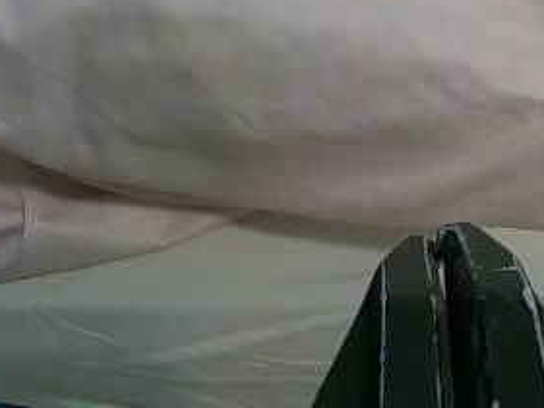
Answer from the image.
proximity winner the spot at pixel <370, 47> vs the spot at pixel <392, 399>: the spot at pixel <392, 399>
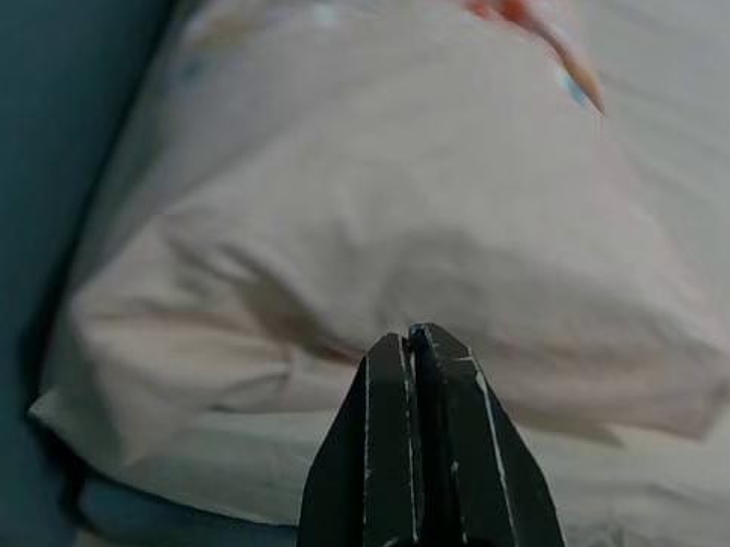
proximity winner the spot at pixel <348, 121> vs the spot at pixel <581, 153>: the spot at pixel <348, 121>
